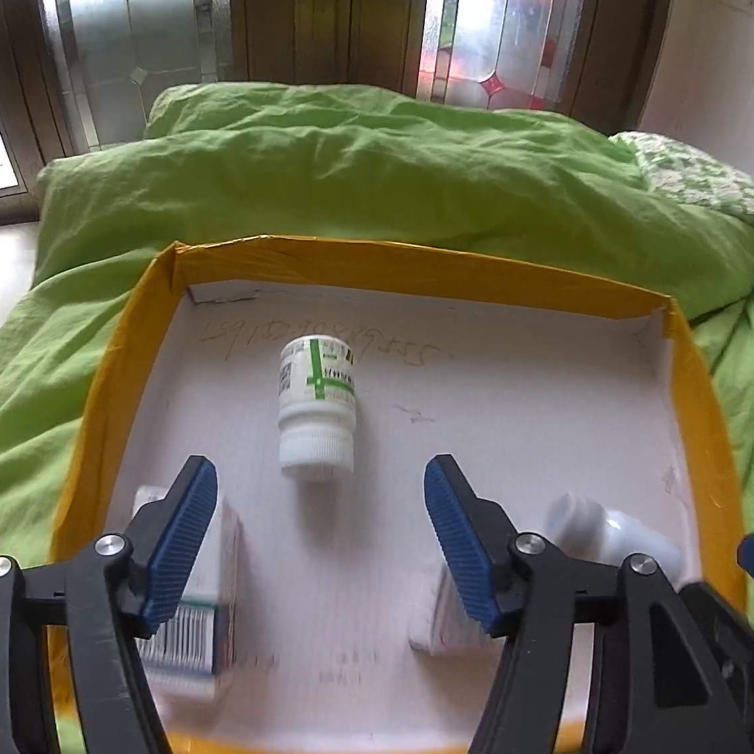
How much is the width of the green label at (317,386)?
2.9 cm.
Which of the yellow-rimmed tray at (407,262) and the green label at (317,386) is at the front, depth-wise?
The green label.
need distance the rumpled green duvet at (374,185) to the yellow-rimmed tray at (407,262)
7.3 cm.
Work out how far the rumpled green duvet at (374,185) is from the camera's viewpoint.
24.6 cm.
